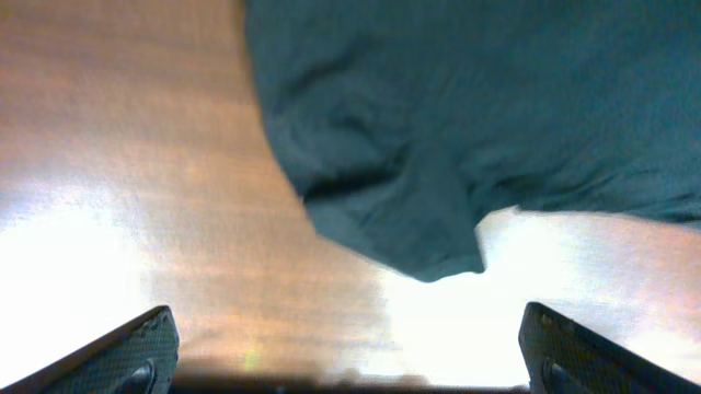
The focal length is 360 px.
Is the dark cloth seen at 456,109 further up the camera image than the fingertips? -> yes
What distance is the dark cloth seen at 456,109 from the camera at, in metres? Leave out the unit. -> 0.330
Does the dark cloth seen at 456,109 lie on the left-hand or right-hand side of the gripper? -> right
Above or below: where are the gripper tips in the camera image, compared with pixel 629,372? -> above
